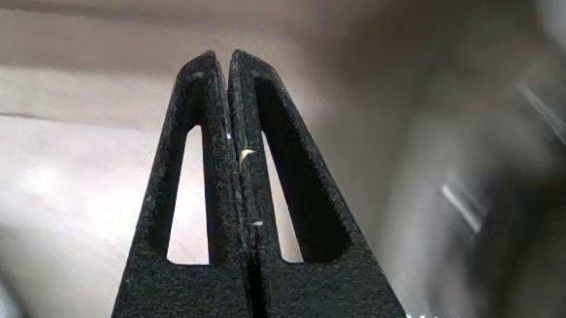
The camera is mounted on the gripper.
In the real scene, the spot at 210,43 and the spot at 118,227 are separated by 10.9 inches, point to point.
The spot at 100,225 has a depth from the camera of 29.5 inches.
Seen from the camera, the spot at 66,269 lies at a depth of 29.0 inches.
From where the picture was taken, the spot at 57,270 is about 28.9 inches away.
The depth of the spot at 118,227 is 29.7 inches.
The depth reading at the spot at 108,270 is 29.4 inches.
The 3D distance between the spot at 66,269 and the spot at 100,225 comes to 2.6 inches.
